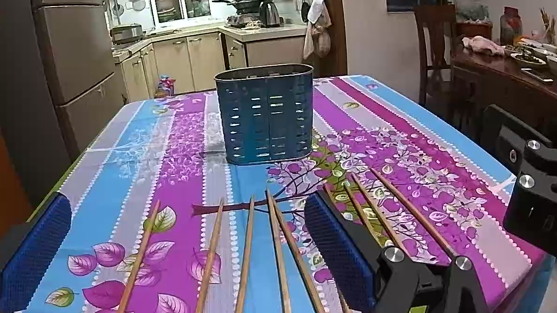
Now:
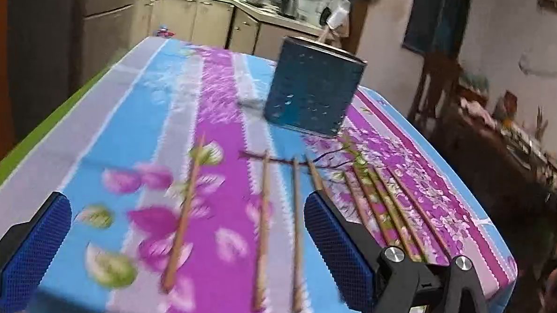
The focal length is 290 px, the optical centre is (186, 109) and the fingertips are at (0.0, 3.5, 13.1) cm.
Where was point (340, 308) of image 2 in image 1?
out of view
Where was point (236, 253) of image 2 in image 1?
out of view
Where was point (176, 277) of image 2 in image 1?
out of view
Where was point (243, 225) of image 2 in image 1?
[185, 286]
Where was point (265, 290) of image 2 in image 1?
out of view
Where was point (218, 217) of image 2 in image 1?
[162, 282]
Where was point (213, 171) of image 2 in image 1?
[164, 237]
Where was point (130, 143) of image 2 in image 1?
[93, 226]
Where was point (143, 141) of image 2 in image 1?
[105, 221]
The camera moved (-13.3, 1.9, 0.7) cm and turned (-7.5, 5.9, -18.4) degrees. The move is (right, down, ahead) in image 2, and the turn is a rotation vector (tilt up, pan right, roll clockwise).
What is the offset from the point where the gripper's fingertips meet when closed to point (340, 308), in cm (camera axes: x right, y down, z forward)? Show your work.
Match in image 1: out of view, so can't triangulate
Estimated depth ≈ 17.6 cm
Right of the camera ≈ 13.1 cm
Down from the camera ≈ 16.9 cm
From the fingertips = (right, down, depth) - fingertips = (13.1, 16.9, 17.6) - (0.0, 3.5, 13.1) = (13.1, 13.4, 4.5) cm
Between the fingers? no
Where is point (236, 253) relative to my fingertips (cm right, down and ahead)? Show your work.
Match in image 1: out of view, so can't triangulate
Estimated depth ≈ 23.0 cm
Right of the camera ≈ 4.4 cm
Down from the camera ≈ 12.7 cm
From the fingertips = (right, down, depth) - fingertips = (4.4, 12.7, 23.0) - (0.0, 3.5, 13.1) = (4.4, 9.2, 9.9) cm
Between the fingers? no
